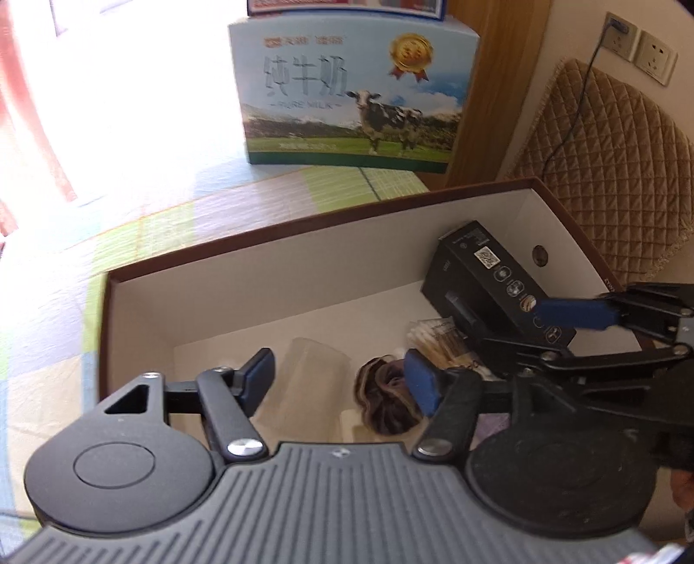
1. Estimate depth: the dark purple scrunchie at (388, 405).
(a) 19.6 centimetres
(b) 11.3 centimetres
(a) 19.6 centimetres
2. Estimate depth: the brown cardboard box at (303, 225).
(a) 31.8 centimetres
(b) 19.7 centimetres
(b) 19.7 centimetres
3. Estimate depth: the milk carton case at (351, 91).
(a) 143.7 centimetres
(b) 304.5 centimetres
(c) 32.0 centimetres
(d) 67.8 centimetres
(c) 32.0 centimetres
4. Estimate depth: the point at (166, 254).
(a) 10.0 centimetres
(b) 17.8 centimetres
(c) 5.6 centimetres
(b) 17.8 centimetres
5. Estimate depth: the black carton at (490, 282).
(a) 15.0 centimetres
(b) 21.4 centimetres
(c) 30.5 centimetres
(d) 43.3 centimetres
(b) 21.4 centimetres
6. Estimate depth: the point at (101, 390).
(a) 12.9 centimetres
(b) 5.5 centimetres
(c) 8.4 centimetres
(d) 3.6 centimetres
(a) 12.9 centimetres
